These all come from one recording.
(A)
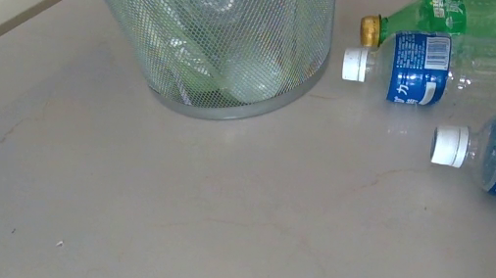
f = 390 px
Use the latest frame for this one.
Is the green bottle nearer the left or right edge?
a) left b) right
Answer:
b
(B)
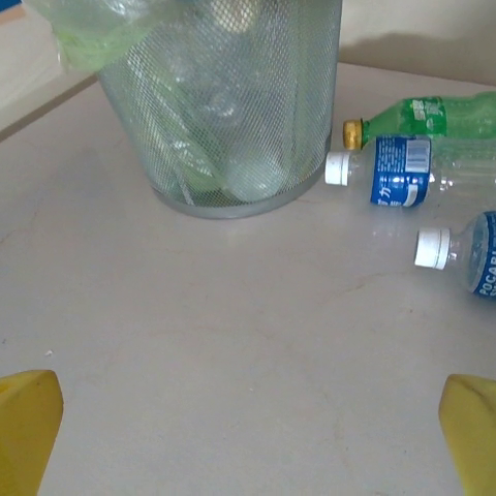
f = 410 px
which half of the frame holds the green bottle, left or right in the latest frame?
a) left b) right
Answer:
b
